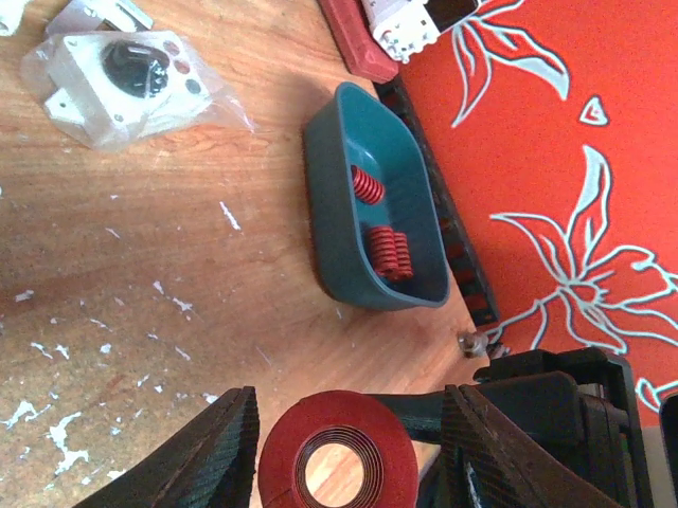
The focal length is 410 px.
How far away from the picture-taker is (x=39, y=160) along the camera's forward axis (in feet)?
0.791

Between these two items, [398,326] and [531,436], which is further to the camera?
[398,326]

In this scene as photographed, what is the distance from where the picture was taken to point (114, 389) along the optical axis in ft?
0.762

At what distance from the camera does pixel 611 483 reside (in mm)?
117

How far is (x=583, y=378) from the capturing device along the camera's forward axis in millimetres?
146

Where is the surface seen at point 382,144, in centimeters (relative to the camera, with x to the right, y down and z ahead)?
(4.7, -14.8, 53.4)

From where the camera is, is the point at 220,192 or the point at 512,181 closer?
the point at 220,192

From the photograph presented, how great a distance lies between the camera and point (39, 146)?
0.799ft

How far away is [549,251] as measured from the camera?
0.643m

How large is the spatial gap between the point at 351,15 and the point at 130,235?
1.533ft

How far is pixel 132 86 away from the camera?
0.254 meters

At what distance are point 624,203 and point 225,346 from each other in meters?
0.573

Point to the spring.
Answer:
(331, 450)

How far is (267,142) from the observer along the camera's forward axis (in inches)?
16.07

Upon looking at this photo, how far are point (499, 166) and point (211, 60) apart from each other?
465mm

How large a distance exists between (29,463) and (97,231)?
5.07 inches

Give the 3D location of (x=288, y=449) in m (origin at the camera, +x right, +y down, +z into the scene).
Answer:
(-0.014, 0.045, 0.098)

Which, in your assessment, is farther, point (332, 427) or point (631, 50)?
point (631, 50)
